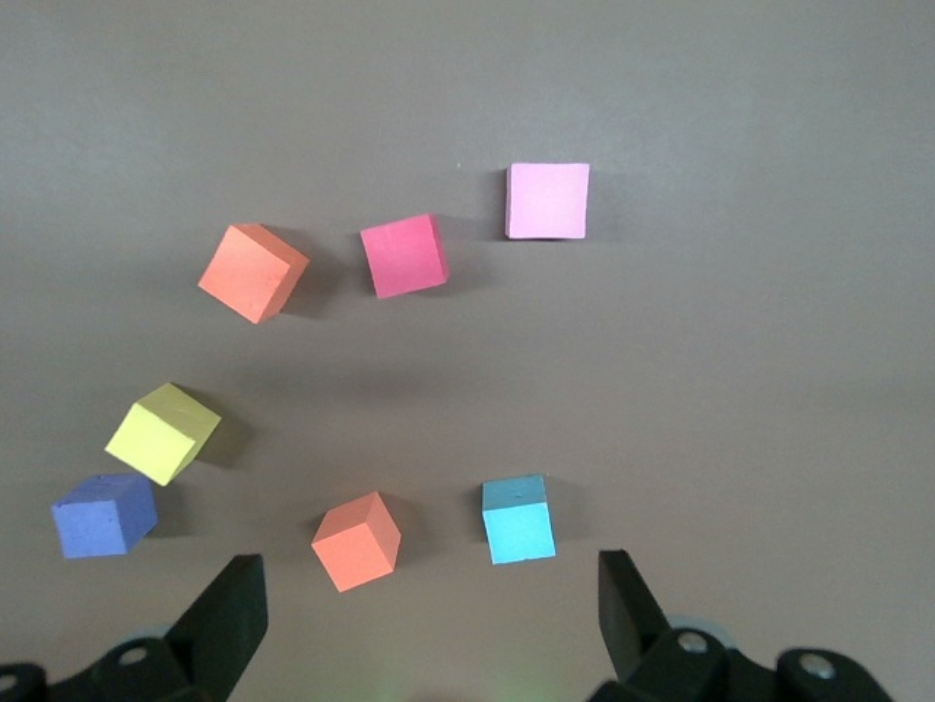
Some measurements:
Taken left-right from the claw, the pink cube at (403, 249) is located 4.2 centimetres to the left.
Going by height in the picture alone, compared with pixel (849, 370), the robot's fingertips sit lower.
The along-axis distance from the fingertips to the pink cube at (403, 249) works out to 32.0 centimetres.
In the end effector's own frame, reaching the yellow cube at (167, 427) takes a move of 26.4 centimetres to the left, 4.9 centimetres down and 34.9 centimetres forward.
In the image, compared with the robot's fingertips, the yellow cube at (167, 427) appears higher.
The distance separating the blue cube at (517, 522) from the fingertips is 38.3 centimetres.
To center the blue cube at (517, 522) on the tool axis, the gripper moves 5.8 centimetres to the right and 14.1 centimetres down.
